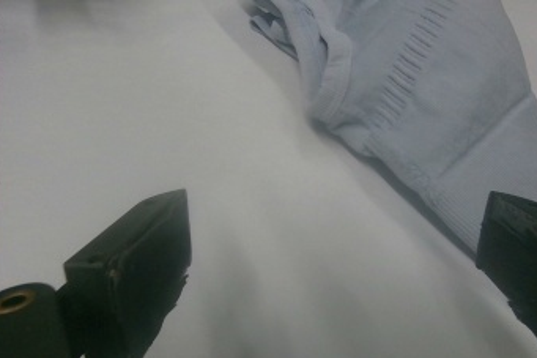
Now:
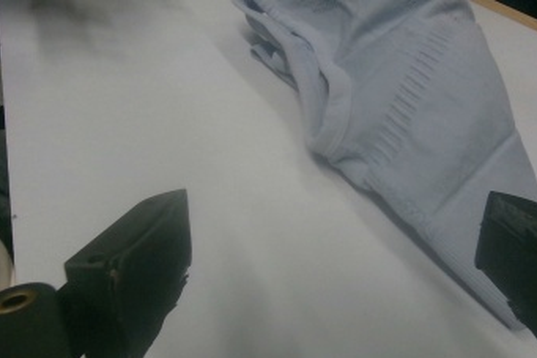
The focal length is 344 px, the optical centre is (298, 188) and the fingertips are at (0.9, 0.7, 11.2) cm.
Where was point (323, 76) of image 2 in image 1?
[323, 40]
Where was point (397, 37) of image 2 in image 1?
out of view
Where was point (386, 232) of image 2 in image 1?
[387, 199]
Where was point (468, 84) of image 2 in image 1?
[479, 40]
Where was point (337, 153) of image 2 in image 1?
[336, 118]
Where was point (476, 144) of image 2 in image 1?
[487, 104]
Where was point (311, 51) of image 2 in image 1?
[311, 16]
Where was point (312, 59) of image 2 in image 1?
[312, 23]
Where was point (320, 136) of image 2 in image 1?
[318, 99]
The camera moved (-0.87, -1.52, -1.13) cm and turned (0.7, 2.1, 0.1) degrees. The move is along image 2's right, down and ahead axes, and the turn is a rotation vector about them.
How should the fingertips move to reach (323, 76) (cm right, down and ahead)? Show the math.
Same point in image 1: (323, 40)
Lens distortion: small
With the camera's turn undone = (323, 40) rotated by (-0.7, -2.1, -0.1) degrees = (310, 45)
Disparity in y = 45 − 76 = -31 px
Pixels from centre = 45 − 188 = -143 px
Depth = (focal length × move down − pixels from centre × move ahead) / disparity = (344 × (-1.52) − (-143) × (-1.13)) / (-31) = (-522.88 − 161.59) / (-31) = -684.47 / (-31) = 22.1 cm
Right of the camera = (x − centre x) × depth / focal length = (323 − 298) × 22.1 / 344 = 1.6 cm
Down from the camera = (y − centre y) × depth / focal length = (76 − 188) × 22.1 / 344 = -7.2 cm
From the fingertips = (right, down, depth) − fingertips = (1.6, -7.2, 22.1) − (0.9, 0.7, 11.2) = (0.7, -7.9, 10.9) cm
Between the fingers? no
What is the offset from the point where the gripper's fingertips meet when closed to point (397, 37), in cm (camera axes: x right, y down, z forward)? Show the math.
Same point in image 1: out of view, so can't triangulate
Depth by eye ≈ 21.3 cm
Right of the camera ≈ 6.2 cm
Down from the camera ≈ -9.5 cm
From the fingertips = (right, down, depth) − fingertips = (6.2, -9.5, 21.3) − (0.9, 0.7, 11.2) = (5.3, -10.2, 10.1) cm
Between the fingers? no
